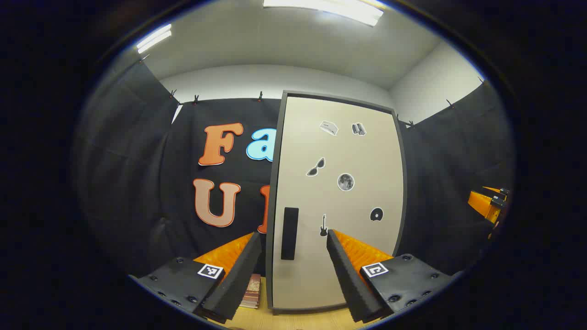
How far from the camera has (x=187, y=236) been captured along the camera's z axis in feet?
2.180

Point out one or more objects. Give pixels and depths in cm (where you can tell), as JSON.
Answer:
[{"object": "black vertical handle", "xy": [290, 232], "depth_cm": 30.2}, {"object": "wooden table", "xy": [256, 316]}, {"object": "cabinet", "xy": [339, 201], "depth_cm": 31.2}]

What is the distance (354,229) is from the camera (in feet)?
0.966

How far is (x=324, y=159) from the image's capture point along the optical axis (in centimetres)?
33.5

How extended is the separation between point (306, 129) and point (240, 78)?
1.316 m

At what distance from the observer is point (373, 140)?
1.152 ft

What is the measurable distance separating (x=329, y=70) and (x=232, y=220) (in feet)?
6.559

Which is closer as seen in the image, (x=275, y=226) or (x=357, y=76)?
(x=275, y=226)

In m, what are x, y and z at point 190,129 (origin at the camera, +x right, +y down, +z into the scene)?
(-0.737, -0.303, 0.829)

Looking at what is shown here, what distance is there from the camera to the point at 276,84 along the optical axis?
1.200 meters

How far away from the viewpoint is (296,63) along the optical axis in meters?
1.353

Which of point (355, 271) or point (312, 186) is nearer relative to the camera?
point (355, 271)

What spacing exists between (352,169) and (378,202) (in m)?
0.116

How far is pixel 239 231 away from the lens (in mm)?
687

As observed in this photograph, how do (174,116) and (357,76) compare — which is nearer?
(174,116)

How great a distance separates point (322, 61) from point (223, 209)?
1916 mm

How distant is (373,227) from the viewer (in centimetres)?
28.8

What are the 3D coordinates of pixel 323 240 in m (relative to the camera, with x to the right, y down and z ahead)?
(0.069, 0.195, 0.298)
